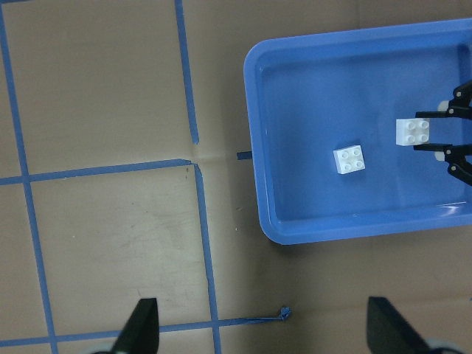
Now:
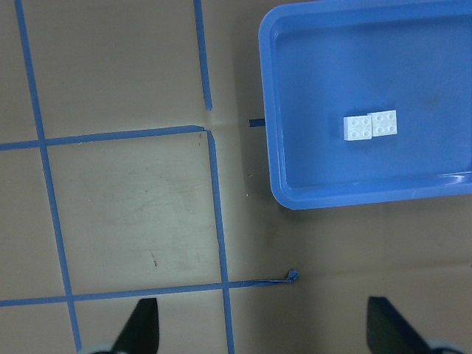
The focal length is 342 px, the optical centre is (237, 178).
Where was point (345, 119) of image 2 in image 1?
[335, 152]
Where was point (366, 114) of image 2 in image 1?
[355, 145]
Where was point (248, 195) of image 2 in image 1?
[237, 229]
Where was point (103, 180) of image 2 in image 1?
[88, 216]
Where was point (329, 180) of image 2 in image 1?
[320, 213]
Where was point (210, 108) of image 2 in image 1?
[197, 142]
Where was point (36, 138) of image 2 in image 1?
[20, 174]
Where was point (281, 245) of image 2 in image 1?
[272, 281]
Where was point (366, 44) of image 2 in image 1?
[354, 76]
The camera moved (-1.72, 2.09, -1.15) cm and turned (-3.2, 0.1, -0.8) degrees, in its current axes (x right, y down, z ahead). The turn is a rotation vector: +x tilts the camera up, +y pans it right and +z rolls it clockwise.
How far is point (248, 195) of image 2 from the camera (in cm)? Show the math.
In image 1: (237, 229)
Lens distortion: small
With the camera's turn undone = (237, 229) rotated by (3.2, -0.1, 0.8) degrees = (236, 210)
Shift in y = 210 − 195 = 15 px
Pixels from centre = 210 − 178 = 32 px
Depth = (focal length × move down − pixels from centre × move ahead) ÷ shift = (342 × 2.09 − 32 × (-1.15)) ÷ 15 = (714.78 − (-36.8)) ÷ 15 = 751.58 ÷ 15 = 50.1 cm
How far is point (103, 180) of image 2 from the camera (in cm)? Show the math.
In image 1: (88, 216)
Lens distortion: small
With the camera's turn undone = (88, 216) rotated by (3.2, -0.1, 0.8) degrees = (88, 195)
Shift in x = 88 − 103 = -15 px
Pixels from centre = 88 − 237 = -149 px
Depth = (focal length × move right − pixels from centre × move ahead) ÷ shift = (342 × (-1.72) − (-149) × (-1.15)) ÷ (-15) = (-588.24 − 171.35) ÷ (-15) = -759.59 ÷ (-15) = 50.6 cm
